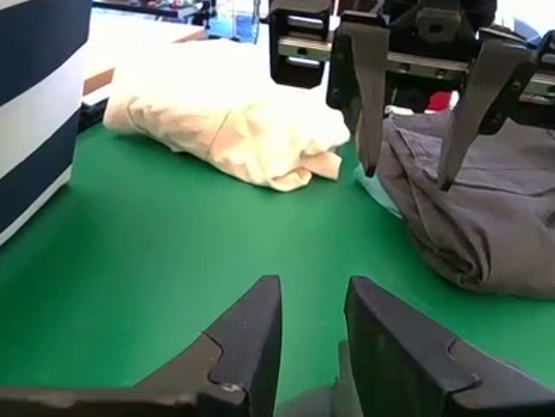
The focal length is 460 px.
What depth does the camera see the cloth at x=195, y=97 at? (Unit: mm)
539 mm.
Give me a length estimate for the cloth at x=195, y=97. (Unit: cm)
29.7 cm.
